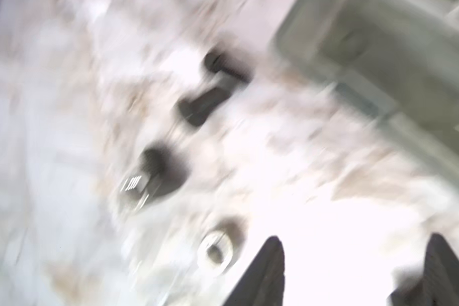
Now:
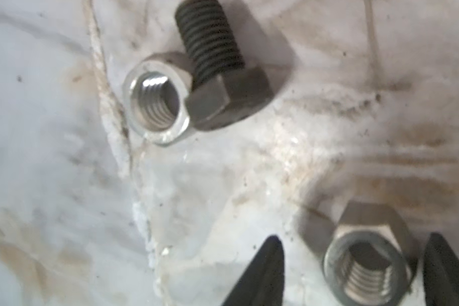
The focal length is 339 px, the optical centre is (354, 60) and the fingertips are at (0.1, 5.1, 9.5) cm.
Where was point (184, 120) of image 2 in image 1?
[145, 196]
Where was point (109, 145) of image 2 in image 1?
[112, 217]
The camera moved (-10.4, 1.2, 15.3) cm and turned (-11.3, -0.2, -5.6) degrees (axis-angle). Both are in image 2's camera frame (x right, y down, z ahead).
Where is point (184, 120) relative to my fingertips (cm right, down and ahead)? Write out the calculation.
Same point in image 1: (145, 196)
Lens distortion: small, but non-square pixels can throw off triangulation
Depth by eye ≈ 9.7 cm
Right of the camera = (x − centre x) × depth / focal length = (184 − 354) × 9.7 / 339 = -4.9 cm
Down from the camera = (y − centre y) × depth / focal length = (120 − 60) × 9.7 / 339 = 1.7 cm
Offset = (right, down, depth) − fingertips = (-4.9, 1.7, 9.7) − (0.1, 5.1, 9.5) = (-5.0, -3.4, 0.2) cm
Between the fingers? no
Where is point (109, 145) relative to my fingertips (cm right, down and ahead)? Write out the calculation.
Same point in image 1: (112, 217)
Lens distortion: small, but non-square pixels can throw off triangulation
Depth by eye ≈ 12.0 cm
Right of the camera ≈ -8.7 cm
Down from the camera ≈ 2.8 cm
Offset = (right, down, depth) − fingertips = (-8.7, 2.8, 12.0) − (0.1, 5.1, 9.5) = (-8.8, -2.3, 2.5) cm
Between the fingers? no
